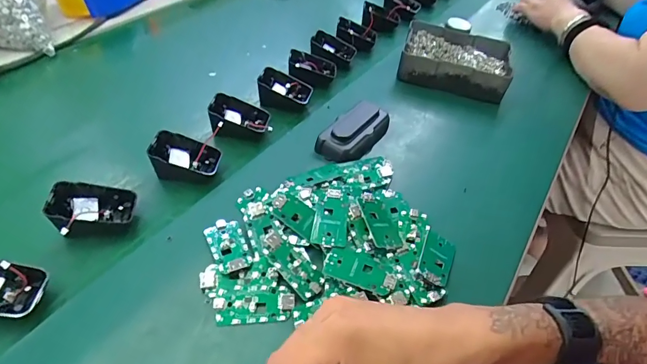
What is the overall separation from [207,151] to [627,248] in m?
0.815

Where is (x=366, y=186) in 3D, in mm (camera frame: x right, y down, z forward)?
(46, 5, 434)

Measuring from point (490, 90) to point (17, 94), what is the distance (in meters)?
0.678

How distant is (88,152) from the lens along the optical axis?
0.656 meters

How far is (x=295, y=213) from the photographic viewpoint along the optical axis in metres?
0.393

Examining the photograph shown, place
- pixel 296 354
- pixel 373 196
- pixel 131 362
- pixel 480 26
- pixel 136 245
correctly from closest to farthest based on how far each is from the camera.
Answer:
pixel 296 354, pixel 131 362, pixel 136 245, pixel 373 196, pixel 480 26

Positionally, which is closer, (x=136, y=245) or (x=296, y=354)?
(x=296, y=354)

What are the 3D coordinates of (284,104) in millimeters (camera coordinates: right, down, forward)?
(-51, -102, 539)

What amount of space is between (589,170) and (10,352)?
841mm

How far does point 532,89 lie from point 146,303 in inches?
23.33

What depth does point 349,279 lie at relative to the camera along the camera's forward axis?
0.351m

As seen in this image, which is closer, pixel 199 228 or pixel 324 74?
pixel 199 228

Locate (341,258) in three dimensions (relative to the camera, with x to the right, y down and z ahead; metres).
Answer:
(0.016, 0.068, 0.362)

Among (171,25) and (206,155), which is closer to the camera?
(206,155)

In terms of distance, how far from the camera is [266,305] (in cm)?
34.0

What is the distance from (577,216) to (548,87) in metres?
0.303

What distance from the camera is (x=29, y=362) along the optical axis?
11.73 inches

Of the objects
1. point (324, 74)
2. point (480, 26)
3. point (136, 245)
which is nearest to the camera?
point (136, 245)

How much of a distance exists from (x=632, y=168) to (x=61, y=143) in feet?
3.097

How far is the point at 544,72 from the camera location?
2.080 ft

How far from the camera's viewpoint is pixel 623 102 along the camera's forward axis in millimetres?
662

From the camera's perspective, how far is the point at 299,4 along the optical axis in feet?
2.974

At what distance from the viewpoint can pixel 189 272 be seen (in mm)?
354
